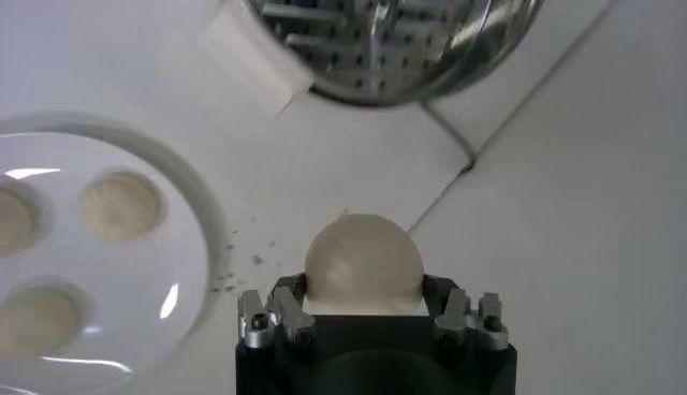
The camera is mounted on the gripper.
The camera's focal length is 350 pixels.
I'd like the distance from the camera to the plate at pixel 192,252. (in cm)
Estimated at 47.9 centimetres.
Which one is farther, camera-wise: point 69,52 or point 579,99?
It's point 579,99.
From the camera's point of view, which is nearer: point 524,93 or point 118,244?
Point 118,244, I think.
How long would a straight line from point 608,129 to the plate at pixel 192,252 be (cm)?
Approximately 75.7 centimetres.
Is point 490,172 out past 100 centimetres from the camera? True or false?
false
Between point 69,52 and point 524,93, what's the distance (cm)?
Roughly 64.9 centimetres.
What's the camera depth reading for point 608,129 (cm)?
Roughly 66.0 centimetres from the viewpoint.
